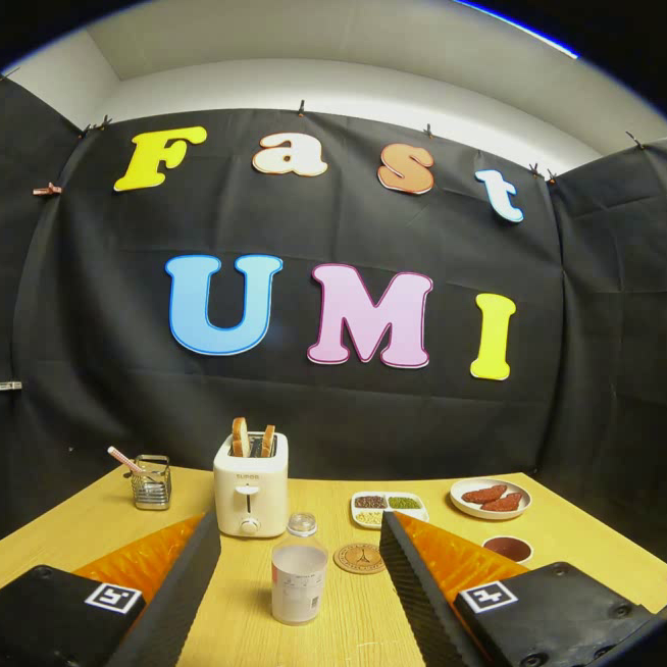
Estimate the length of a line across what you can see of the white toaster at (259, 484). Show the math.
Physical size ≈ 11.4 cm
Opposite edges: (214, 484), (287, 484)
Size in pixels = 287 − 214 = 73 px
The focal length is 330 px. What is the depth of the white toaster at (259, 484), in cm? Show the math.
Distance from the camera = focal length × physical size / size in pixels = 330 × 11.4 / 73 = 51.5 cm
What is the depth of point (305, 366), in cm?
87.0
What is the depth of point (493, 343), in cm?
94.6
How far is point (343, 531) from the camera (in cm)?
55.4
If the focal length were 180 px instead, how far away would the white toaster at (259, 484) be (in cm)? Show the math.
Distance from the camera = focal length × physical size / size in pixels = 180 × 11.4 / 73 = 28.1 cm
